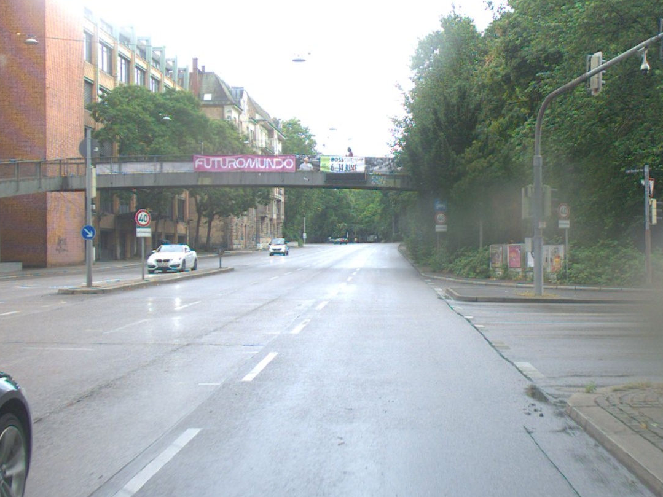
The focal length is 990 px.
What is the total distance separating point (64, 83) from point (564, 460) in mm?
64351

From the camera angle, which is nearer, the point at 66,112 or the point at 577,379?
the point at 577,379

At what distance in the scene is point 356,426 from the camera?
27.8 ft

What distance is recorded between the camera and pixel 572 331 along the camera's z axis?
1787 cm

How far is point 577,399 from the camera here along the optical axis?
30.3 ft

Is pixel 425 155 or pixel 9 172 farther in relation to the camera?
pixel 9 172

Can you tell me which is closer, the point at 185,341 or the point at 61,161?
the point at 185,341

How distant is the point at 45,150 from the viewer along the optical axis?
6409 cm

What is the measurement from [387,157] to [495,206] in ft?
47.2

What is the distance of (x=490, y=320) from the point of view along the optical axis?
65.1 feet

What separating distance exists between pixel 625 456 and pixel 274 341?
9172 millimetres

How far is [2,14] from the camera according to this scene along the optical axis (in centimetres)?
6428

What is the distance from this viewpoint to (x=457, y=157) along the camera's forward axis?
1887 inches

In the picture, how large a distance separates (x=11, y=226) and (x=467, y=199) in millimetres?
31799

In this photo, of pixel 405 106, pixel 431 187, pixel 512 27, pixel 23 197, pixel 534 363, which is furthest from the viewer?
pixel 23 197

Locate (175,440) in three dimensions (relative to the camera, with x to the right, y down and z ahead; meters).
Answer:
(-1.21, 1.42, 7.89)

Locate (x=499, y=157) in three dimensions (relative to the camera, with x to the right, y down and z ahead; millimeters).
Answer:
(8658, -4480, 50651)

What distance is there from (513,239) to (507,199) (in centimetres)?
230

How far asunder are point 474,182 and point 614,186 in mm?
6838

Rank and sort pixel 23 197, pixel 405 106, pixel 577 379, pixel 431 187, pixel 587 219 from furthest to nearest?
pixel 23 197, pixel 405 106, pixel 431 187, pixel 587 219, pixel 577 379

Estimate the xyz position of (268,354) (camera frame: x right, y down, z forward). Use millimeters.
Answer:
(-866, 1404, 13876)

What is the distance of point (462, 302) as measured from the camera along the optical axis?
85.9ft

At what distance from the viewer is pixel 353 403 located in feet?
31.8
